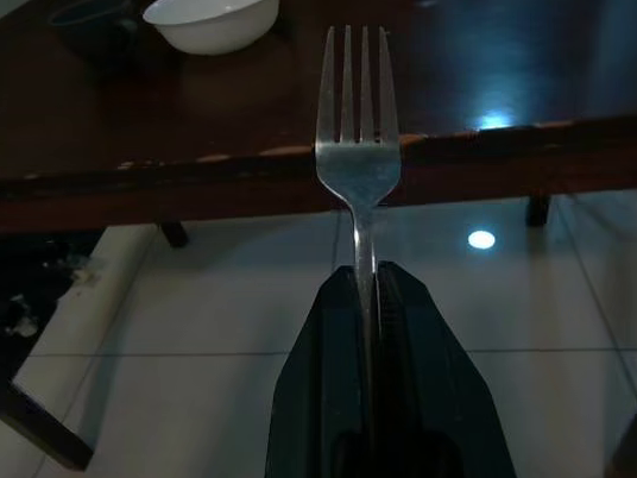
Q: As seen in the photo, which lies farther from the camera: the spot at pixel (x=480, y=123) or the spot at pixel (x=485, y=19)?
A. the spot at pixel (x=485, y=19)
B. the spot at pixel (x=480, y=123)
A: A
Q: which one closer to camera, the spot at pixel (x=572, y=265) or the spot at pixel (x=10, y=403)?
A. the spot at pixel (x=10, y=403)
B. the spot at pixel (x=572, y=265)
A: A
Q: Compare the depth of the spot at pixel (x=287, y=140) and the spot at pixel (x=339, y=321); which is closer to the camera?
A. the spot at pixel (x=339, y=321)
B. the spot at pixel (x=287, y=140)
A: A
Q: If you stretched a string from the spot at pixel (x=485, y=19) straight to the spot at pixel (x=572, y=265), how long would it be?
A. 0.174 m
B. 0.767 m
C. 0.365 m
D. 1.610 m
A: B
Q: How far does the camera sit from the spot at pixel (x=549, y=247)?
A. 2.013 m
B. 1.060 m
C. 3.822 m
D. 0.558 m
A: B
